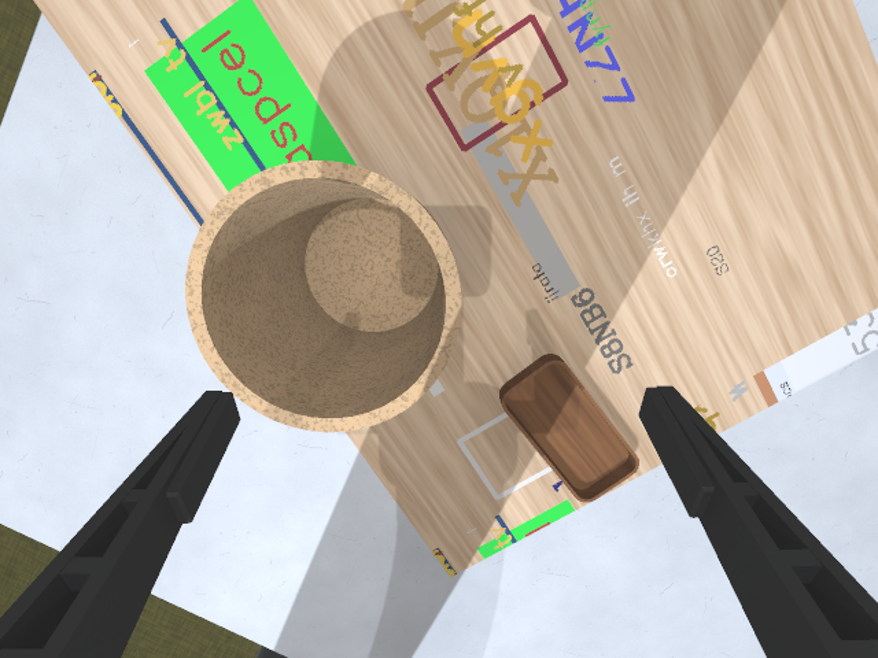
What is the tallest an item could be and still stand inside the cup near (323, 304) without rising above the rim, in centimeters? 11.2
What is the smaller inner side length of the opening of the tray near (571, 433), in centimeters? 3.9
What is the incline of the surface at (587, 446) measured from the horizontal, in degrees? 0
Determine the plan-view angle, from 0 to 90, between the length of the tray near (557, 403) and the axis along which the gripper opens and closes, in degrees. 52
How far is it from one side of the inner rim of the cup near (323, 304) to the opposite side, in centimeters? 7.6
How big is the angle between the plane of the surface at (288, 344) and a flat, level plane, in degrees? 89
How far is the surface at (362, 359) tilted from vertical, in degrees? 1
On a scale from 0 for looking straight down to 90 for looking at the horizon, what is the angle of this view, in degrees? 13
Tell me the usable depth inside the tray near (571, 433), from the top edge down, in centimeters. 1.1
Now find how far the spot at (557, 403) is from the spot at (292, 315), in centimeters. 15.4
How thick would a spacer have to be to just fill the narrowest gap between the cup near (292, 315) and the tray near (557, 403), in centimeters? 5.8
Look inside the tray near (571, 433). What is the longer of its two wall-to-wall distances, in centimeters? 8.1
